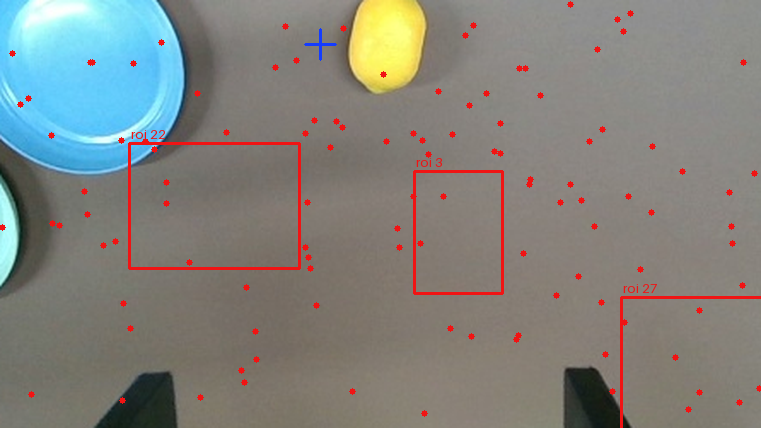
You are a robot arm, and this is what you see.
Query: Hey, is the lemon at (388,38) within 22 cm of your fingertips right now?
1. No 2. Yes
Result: 1
